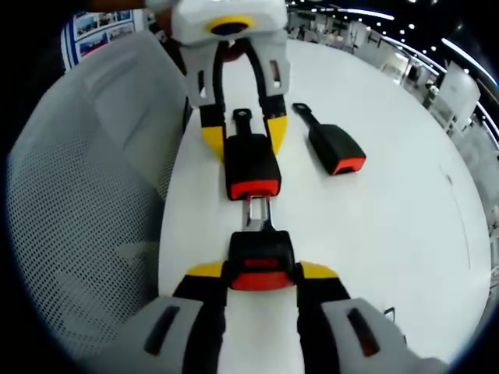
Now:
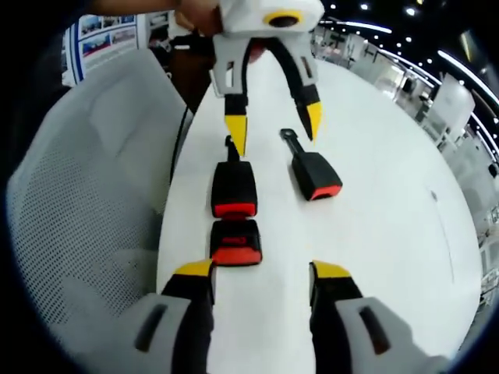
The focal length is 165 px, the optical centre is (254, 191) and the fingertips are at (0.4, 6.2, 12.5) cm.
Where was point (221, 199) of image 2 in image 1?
[238, 177]
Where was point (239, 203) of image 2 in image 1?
[261, 180]
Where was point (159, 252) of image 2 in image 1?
[160, 245]
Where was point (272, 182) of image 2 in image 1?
[289, 157]
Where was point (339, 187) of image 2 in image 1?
[363, 159]
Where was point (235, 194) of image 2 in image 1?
[253, 170]
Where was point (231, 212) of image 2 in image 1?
[250, 191]
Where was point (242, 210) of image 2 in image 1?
[264, 188]
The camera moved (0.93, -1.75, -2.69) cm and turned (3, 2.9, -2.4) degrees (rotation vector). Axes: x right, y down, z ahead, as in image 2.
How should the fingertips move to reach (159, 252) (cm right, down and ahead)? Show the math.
Match in image 1: (160, 245)
Lens distortion: too large to triangulate
Depth ≈ 15.7 cm
Right of the camera ≈ -10.9 cm
Down from the camera ≈ 7.1 cm
Offset = (right, down, depth) − fingertips = (-10.9, 7.1, 15.7) − (0.4, 6.2, 12.5) = (-11.3, 0.9, 3.2) cm
Is that point where the fingertips would close? no
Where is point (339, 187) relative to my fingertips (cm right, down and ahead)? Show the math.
Match in image 1: (363, 159)
Lens distortion: too large to triangulate
Depth ≈ 19.3 cm
Right of the camera ≈ 10.9 cm
Down from the camera ≈ -0.5 cm
Offset = (right, down, depth) − fingertips = (10.9, -0.5, 19.3) − (0.4, 6.2, 12.5) = (10.5, -6.7, 6.8) cm
Is that point where the fingertips would close? no
